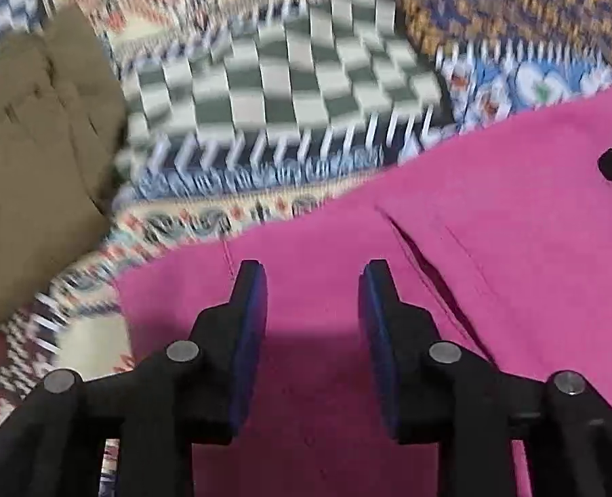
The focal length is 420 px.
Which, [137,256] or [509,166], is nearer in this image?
[137,256]

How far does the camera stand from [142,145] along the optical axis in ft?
0.623

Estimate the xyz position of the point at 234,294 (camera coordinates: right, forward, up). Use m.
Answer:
(-0.017, 0.101, -0.012)

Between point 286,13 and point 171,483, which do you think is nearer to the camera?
point 171,483

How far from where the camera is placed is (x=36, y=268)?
14.3 cm

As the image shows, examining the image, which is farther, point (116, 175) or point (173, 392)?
point (116, 175)

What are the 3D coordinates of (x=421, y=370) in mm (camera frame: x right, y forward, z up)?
(23, 81, -26)

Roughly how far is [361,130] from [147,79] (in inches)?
4.77

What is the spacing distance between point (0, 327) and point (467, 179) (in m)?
0.213

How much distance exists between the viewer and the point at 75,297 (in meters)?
0.144

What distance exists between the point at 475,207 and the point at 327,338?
0.079m

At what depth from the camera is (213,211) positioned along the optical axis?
15.1cm

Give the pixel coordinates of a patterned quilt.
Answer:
[287,3]

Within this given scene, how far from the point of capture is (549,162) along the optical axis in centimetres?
17.3

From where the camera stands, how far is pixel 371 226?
14.4cm

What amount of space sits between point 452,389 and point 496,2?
29.9cm

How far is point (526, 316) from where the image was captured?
5.42 inches

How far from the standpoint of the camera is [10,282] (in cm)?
14.2
